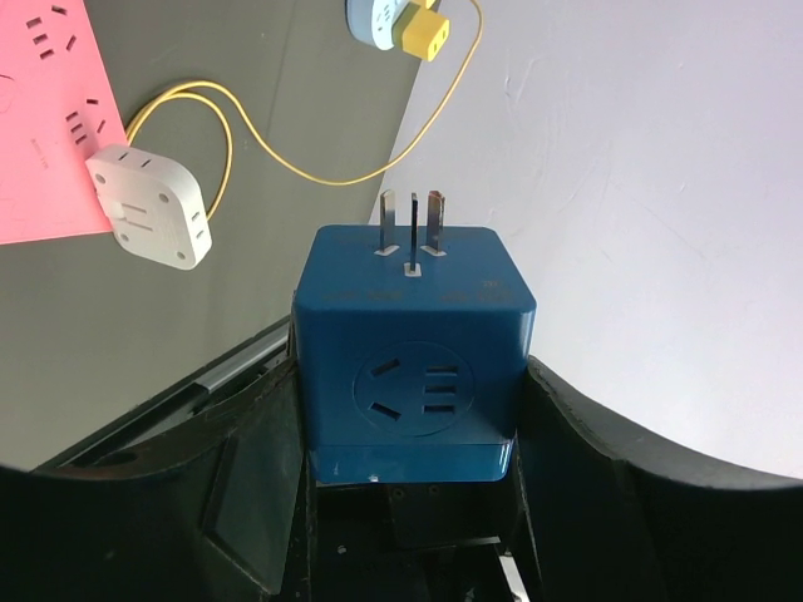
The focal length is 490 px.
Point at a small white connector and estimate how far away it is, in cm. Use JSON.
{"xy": [148, 195], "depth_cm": 24.5}
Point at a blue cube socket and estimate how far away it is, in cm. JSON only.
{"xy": [414, 363], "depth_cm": 12.1}
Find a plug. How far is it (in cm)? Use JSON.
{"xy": [419, 28], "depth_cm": 48.9}
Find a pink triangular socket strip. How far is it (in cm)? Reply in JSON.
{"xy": [59, 113], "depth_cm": 22.4}
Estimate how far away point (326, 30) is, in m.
0.443
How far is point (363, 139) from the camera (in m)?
0.619
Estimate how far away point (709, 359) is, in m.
0.724
